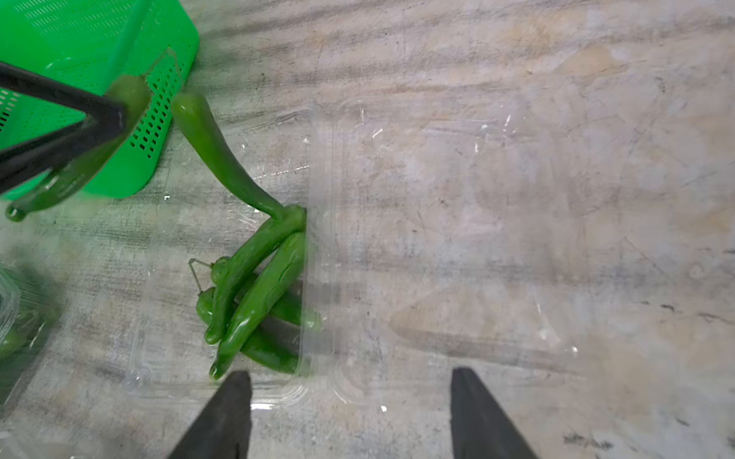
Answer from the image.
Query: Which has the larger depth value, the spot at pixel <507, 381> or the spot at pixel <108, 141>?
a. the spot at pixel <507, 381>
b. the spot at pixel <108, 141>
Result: a
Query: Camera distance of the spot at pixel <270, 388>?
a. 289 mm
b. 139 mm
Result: a
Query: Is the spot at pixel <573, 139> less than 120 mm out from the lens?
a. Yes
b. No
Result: b
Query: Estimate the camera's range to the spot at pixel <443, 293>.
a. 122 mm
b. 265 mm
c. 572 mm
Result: b
